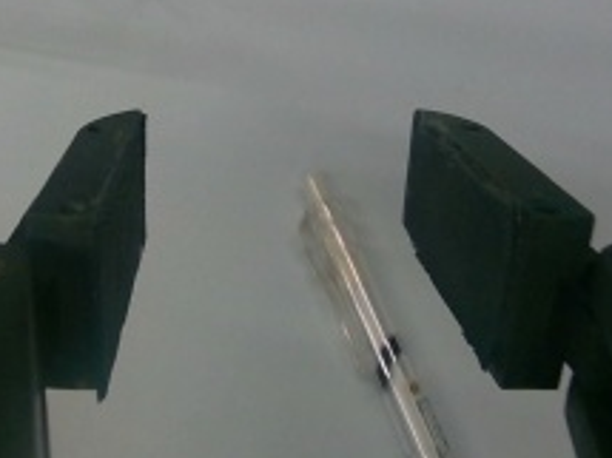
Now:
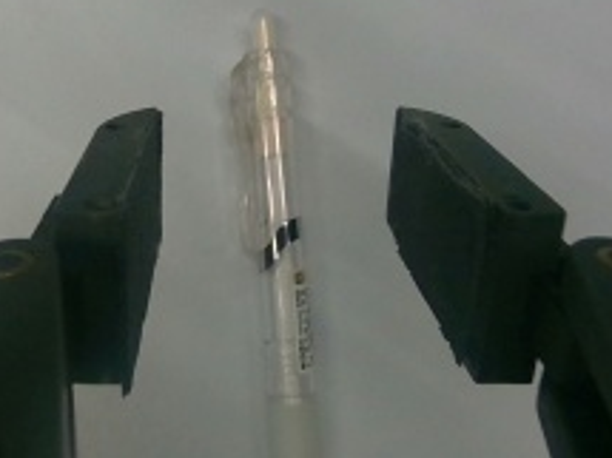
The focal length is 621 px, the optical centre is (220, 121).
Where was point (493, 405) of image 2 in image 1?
out of view
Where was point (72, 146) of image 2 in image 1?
[195, 361]
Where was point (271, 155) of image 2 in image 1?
[360, 320]
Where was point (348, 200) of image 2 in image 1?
[439, 341]
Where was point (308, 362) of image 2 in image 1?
out of view
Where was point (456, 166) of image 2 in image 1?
on the gripper
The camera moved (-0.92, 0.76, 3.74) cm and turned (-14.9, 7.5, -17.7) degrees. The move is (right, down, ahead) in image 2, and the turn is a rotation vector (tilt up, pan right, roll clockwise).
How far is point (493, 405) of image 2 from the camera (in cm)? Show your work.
Match in image 1: out of view, so can't triangulate
Estimated depth ≈ 15.4 cm
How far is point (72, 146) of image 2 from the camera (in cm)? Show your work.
Match in image 1: (195, 361)
Lens distortion: small
Without the rotation = (195, 361) rotated by (14.9, -7.5, 17.7) degrees = (72, 164)
Disparity in y = 164 − 146 = 18 px
Pixels from centre = 164 − 121 = 43 px
Depth = (focal length × move down − pixels from centre × move ahead) / disparity = (621 × 0.76 − 43 × 3.74) / 18 = (471.96 − 160.82) / 18 = 311.14 / 18 = 17.3 cm
